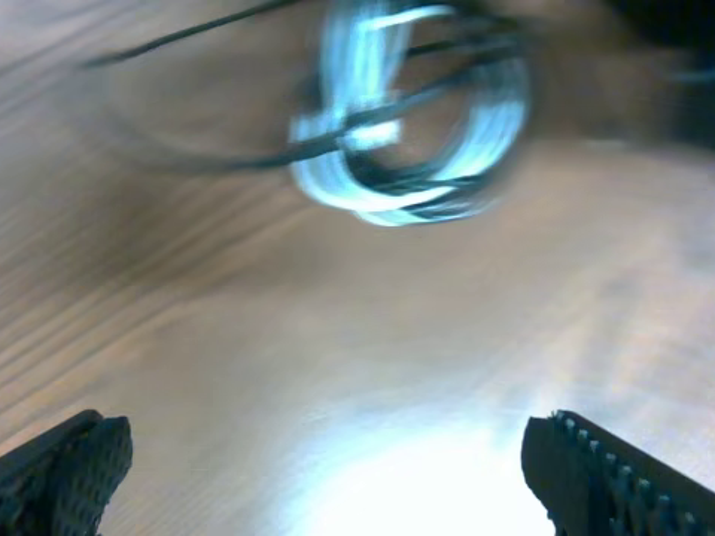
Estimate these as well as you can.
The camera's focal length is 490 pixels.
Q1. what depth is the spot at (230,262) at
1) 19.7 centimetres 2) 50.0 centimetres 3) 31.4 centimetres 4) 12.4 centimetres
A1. 3) 31.4 centimetres

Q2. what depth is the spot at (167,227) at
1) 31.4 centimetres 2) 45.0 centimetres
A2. 1) 31.4 centimetres

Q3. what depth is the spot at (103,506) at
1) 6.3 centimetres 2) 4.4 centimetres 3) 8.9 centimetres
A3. 3) 8.9 centimetres

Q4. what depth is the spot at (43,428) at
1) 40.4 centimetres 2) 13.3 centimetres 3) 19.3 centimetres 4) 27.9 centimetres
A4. 4) 27.9 centimetres

